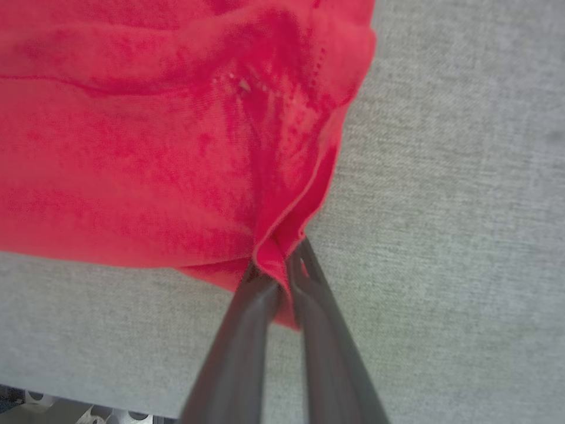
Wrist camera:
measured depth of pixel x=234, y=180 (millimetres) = 95
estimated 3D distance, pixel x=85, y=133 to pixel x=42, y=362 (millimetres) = 103
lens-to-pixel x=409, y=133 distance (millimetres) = 91
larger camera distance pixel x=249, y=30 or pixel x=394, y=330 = pixel x=394, y=330
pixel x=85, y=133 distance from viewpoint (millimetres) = 93
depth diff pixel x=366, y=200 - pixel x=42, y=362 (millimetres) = -24
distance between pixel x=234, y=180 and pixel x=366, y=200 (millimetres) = 43
